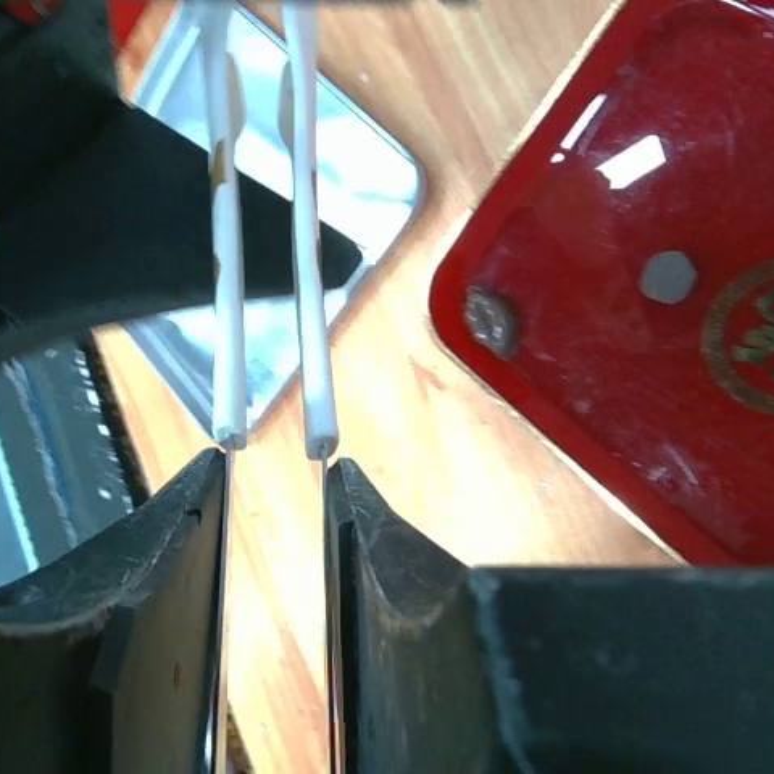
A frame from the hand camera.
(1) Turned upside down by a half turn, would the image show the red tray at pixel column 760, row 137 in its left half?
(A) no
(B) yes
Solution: (B) yes
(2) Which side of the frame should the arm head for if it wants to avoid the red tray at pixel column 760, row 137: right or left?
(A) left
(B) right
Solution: (A) left
